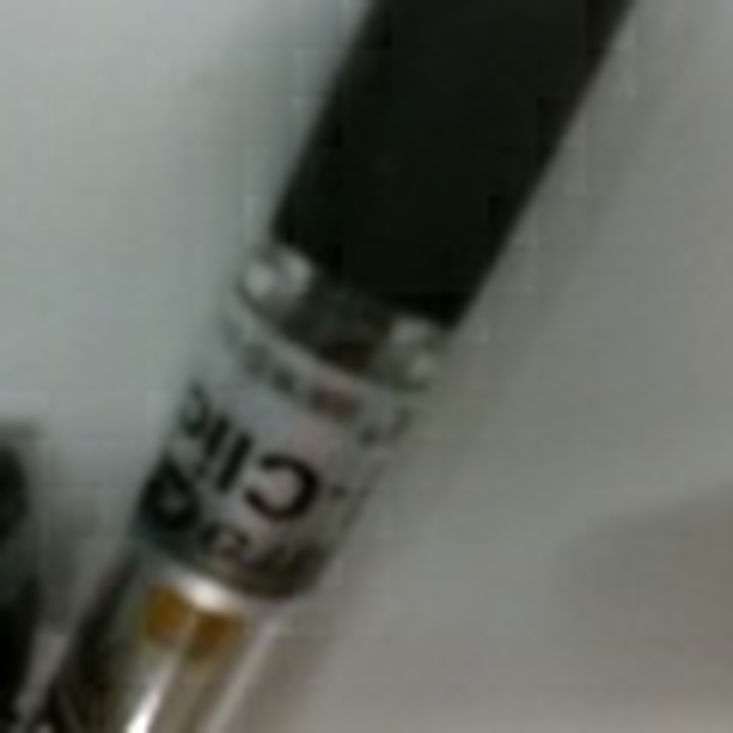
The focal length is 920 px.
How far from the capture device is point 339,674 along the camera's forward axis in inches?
2.62

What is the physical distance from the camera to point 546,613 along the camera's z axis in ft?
0.214

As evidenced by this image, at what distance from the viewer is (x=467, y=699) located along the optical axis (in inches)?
2.65

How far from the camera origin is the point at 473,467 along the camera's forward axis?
61mm

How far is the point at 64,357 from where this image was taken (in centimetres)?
5.9

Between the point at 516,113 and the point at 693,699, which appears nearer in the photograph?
the point at 516,113

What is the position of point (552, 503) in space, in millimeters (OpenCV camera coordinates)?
(11, 7, 62)

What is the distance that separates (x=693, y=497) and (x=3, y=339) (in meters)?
0.046

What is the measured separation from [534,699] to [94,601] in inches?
1.25

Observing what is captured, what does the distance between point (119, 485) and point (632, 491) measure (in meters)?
0.034

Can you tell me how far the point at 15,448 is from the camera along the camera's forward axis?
0.060 m

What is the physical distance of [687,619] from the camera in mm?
65

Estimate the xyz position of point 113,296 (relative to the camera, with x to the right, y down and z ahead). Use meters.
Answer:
(-0.017, -0.006, 0.057)

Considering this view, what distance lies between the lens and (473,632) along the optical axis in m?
0.066

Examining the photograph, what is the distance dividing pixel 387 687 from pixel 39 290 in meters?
0.036

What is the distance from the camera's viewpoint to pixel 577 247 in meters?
0.056

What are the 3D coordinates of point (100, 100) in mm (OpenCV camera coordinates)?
(-17, -17, 53)

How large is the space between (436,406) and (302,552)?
0.53 inches

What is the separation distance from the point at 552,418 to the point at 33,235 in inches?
1.34
